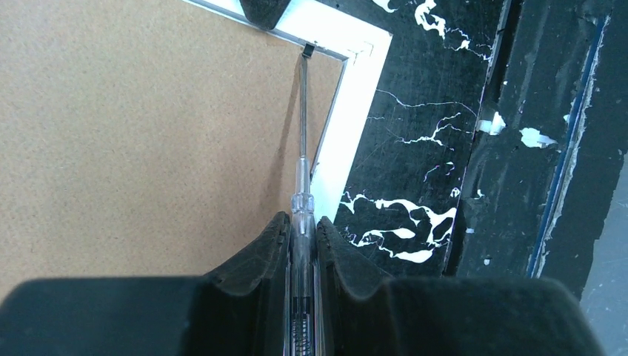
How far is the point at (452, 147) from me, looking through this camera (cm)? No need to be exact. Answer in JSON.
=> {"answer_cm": 20}
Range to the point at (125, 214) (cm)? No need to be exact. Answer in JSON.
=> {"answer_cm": 15}
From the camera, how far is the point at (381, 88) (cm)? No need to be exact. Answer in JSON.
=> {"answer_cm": 18}
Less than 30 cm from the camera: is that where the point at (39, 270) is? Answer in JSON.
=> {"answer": true}
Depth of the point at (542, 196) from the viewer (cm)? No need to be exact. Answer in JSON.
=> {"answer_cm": 23}
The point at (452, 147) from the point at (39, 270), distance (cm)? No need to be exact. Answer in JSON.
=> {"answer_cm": 23}
